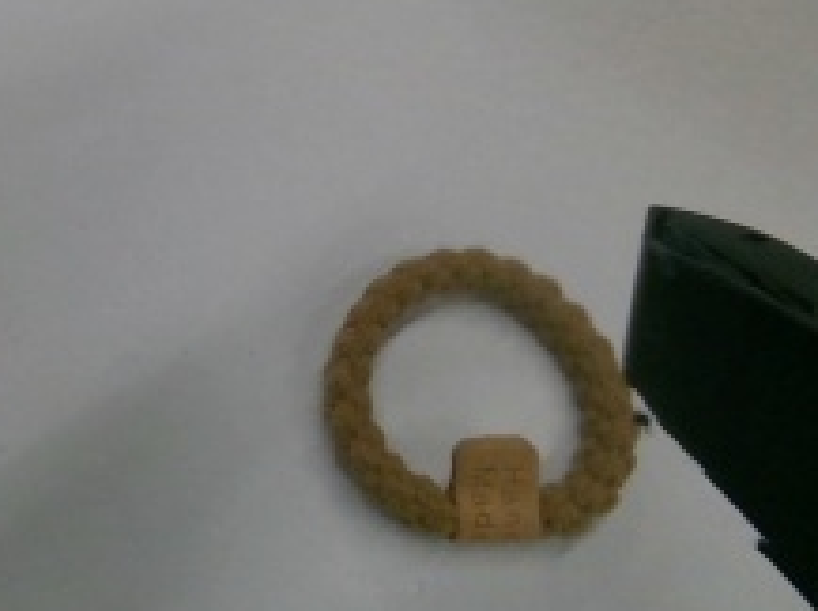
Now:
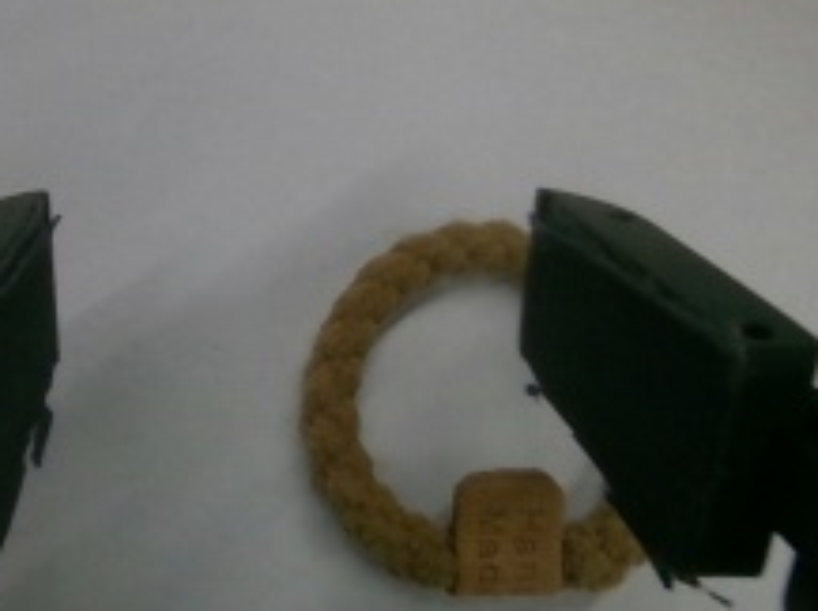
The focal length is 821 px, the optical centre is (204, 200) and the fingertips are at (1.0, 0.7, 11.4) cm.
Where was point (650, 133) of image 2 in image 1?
[592, 180]
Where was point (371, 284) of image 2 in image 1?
[377, 298]
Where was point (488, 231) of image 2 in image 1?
[466, 256]
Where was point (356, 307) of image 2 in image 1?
[365, 316]
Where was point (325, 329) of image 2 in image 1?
[341, 333]
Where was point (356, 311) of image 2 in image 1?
[365, 319]
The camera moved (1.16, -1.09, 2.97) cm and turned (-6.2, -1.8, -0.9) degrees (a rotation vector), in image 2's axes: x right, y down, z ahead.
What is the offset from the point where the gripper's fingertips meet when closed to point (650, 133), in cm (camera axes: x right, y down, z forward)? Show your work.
In image 1: (592, 180)
Lens distortion: small
Corrected for the turn = (592, 180) rotated by (6.2, 1.8, 0.9) degrees = (628, 96)
Disparity in y = 96 - 133 = -37 px
Pixels from centre = 96 - 200 = -104 px
Depth = (focal length * move down - pixels from centre * move ahead) / disparity = (821 * (-1.09) - (-104) * 2.97) / (-37) = (-894.89 - (-308.88)) / (-37) = -586.01 / (-37) = 15.8 cm
Right of the camera = (x - centre x) * depth / focal length = (650 - 204) * 15.8 / 821 = 8.6 cm
Down from the camera = (y - centre y) * depth / focal length = (133 - 200) * 15.8 / 821 = -1.3 cm
Offset = (right, down, depth) - fingertips = (8.6, -1.3, 15.8) - (1.0, 0.7, 11.4) = (7.6, -2.0, 4.4) cm
Between the fingers? no
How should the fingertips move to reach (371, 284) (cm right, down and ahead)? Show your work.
In image 1: (377, 298)
Lens distortion: small
Corrected for the turn = (377, 298) rotated by (6.2, 1.8, 0.9) degrees = (402, 212)
Disparity in y = 212 - 284 = -72 px
Pixels from centre = 212 - 200 = 12 px
Depth = (focal length * move down - pixels from centre * move ahead) / disparity = (821 * (-1.09) - 12 * 2.97) / (-72) = (-894.89 - 35.64) / (-72) = -930.53 / (-72) = 12.9 cm
Right of the camera = (x - centre x) * depth / focal length = (371 - 204) * 12.9 / 821 = 2.6 cm
Down from the camera = (y - centre y) * depth / focal length = (284 - 200) * 12.9 / 821 = 1.3 cm
Offset = (right, down, depth) - fingertips = (2.6, 1.3, 12.9) - (1.0, 0.7, 11.4) = (1.6, 0.6, 1.5) cm
Between the fingers? maybe
